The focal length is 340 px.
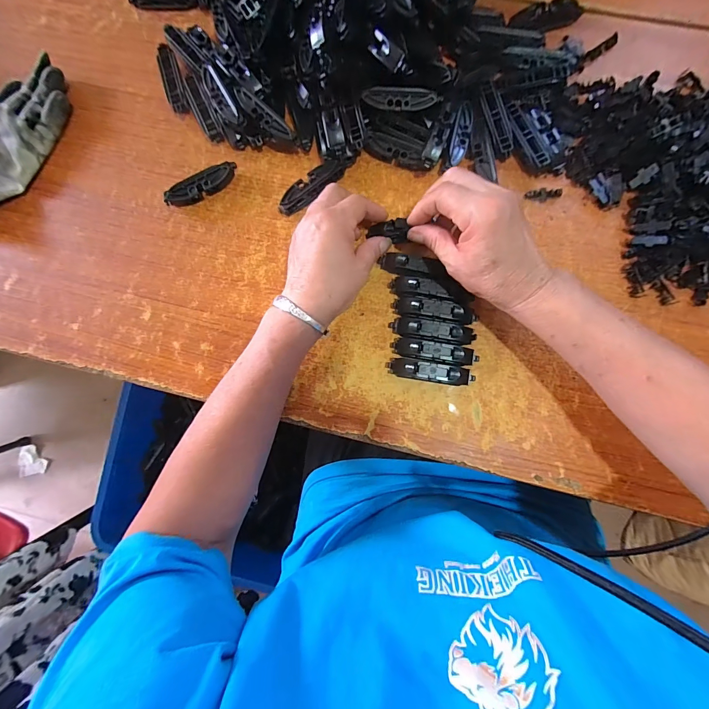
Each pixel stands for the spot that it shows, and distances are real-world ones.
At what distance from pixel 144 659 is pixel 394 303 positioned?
1.011ft

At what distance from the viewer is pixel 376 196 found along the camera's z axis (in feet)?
1.201

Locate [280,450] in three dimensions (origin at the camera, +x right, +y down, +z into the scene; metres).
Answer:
(-0.156, 0.203, 0.724)

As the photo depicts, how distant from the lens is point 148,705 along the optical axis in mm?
154

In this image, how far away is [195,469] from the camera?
26.5 centimetres

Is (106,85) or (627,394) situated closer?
(627,394)

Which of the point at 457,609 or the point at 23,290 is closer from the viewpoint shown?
the point at 457,609

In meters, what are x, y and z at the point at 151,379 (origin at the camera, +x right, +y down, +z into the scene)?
(-0.210, 0.025, 0.355)

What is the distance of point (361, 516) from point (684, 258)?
407 millimetres

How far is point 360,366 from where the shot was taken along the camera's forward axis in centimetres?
34.8

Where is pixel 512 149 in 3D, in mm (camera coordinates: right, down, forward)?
(160, -208, 349)

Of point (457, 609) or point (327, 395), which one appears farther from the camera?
point (327, 395)

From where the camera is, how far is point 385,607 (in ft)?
0.763

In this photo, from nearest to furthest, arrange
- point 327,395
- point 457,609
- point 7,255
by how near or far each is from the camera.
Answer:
1. point 457,609
2. point 327,395
3. point 7,255

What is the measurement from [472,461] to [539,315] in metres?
0.150

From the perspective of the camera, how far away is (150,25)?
0.402m

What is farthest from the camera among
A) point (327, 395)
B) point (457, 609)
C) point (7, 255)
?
point (7, 255)

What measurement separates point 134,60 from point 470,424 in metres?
0.550

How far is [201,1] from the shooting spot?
0.389 m

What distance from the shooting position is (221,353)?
355mm

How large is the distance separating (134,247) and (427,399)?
34.9 cm

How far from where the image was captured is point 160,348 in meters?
0.360

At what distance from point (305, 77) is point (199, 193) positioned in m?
0.156
